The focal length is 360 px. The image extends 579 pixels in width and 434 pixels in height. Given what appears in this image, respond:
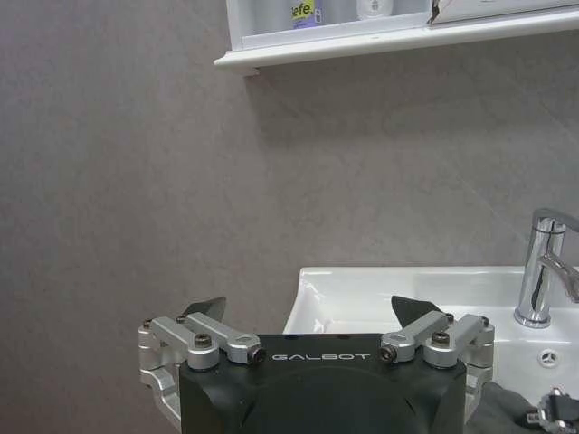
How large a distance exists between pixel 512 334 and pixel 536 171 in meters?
0.267

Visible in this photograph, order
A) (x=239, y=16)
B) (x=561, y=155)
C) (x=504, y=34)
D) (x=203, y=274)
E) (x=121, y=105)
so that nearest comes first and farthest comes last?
1. (x=504, y=34)
2. (x=239, y=16)
3. (x=561, y=155)
4. (x=121, y=105)
5. (x=203, y=274)

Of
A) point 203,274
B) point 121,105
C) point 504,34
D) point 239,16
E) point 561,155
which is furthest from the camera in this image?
point 203,274

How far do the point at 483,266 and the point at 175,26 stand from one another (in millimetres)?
693

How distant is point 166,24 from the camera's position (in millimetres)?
614

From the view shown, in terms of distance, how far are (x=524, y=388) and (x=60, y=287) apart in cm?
96.4

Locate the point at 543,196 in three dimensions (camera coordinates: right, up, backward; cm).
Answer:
(41.9, 4.1, -58.2)

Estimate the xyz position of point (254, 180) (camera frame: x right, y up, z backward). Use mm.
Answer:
(-69, 77, -668)

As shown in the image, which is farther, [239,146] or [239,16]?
[239,146]

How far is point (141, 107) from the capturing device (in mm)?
667

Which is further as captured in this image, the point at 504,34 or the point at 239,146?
the point at 239,146

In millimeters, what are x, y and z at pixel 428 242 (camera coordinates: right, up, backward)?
(249, -39, -641)

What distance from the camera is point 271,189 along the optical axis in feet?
2.189

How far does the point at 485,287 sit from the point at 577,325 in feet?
0.462

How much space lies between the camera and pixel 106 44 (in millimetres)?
643

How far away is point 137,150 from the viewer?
695 millimetres

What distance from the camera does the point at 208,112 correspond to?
0.646 metres

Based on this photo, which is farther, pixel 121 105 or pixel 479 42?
pixel 121 105

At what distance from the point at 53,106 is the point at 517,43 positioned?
832 mm

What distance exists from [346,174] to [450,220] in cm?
20.0

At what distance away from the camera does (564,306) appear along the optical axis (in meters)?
0.598

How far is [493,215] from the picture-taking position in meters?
0.605

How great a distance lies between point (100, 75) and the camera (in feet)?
2.171
